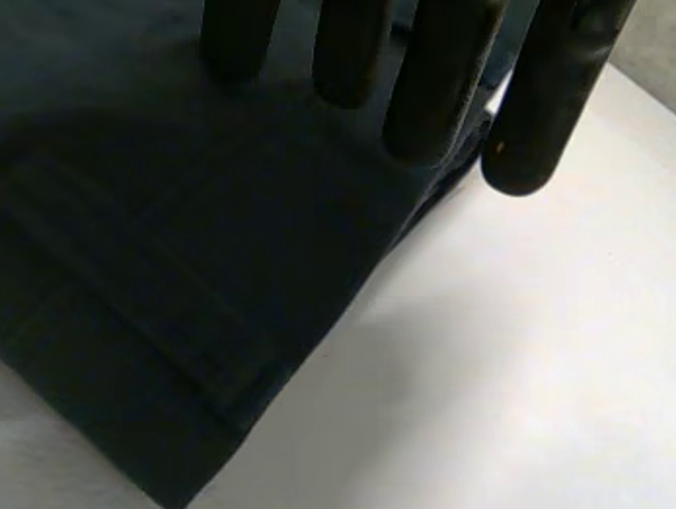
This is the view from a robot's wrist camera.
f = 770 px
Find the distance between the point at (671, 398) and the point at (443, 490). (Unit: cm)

roughly 12.6 cm

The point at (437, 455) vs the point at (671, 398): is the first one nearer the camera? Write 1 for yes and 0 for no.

1

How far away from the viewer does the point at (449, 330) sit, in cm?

roughly 30.2 cm

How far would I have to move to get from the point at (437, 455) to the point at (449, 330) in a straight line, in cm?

roughly 5.6 cm

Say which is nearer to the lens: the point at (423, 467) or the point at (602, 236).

the point at (423, 467)

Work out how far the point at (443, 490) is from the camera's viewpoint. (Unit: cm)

roughly 25.4 cm

